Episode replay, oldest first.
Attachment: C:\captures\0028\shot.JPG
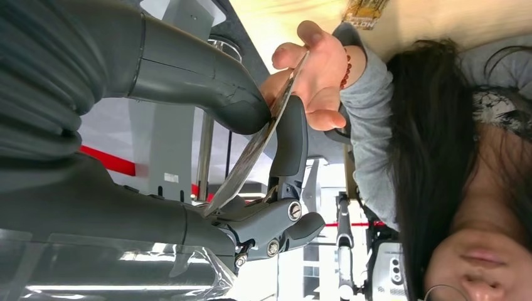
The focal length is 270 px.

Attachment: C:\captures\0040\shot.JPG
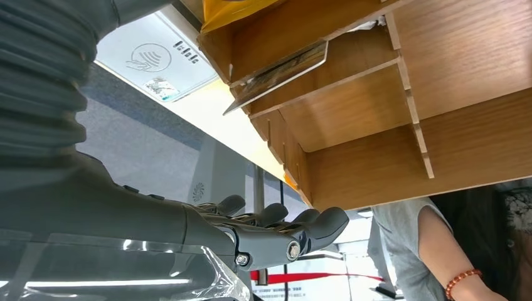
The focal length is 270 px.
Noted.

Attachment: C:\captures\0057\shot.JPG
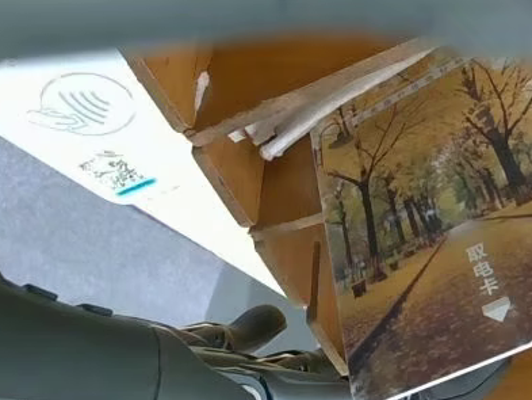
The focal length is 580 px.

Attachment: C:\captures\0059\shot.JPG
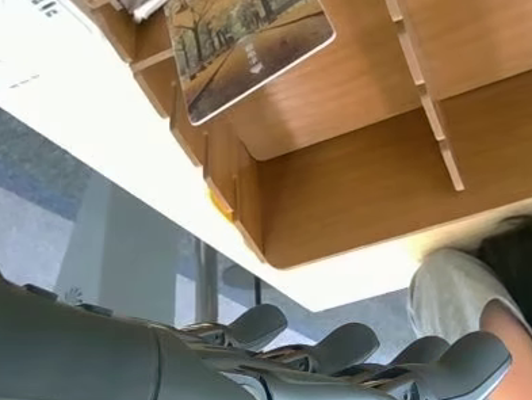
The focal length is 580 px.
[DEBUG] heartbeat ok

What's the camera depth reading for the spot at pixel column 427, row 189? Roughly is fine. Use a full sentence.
The depth at the spot at pixel column 427, row 189 is 24cm.
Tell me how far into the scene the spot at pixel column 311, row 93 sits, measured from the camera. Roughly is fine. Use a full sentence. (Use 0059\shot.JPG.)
The distance between the lens and the spot at pixel column 311, row 93 is 26cm.
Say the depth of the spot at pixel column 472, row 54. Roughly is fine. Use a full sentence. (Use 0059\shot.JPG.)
Looking through the camera, the spot at pixel column 472, row 54 is about 24cm away.
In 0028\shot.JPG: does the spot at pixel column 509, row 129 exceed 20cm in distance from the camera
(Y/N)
Y
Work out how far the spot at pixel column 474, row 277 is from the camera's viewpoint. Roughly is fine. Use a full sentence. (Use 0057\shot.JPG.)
Relative to the camera, the spot at pixel column 474, row 277 sits at a depth of 9cm.
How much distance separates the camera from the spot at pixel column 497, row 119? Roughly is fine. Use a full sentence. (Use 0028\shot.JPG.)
The spot at pixel column 497, row 119 has a depth from the camera of 39cm.
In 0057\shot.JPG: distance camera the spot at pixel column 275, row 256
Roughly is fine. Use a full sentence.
The z-distance from the camera to the spot at pixel column 275, row 256 is 13cm.
